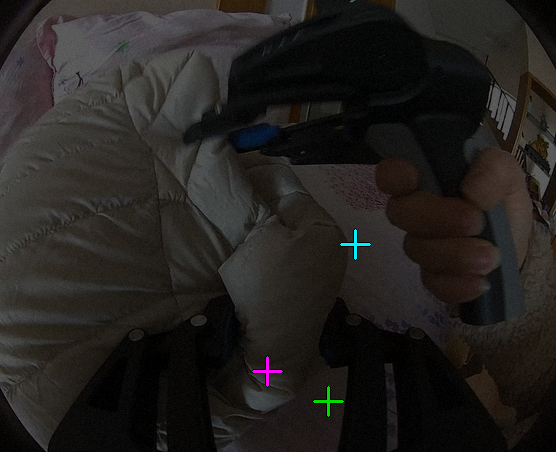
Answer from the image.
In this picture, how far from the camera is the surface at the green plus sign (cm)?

around 10.3 cm

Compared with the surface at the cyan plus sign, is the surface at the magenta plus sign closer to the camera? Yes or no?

yes

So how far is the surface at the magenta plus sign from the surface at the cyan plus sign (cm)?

around 19.8 cm

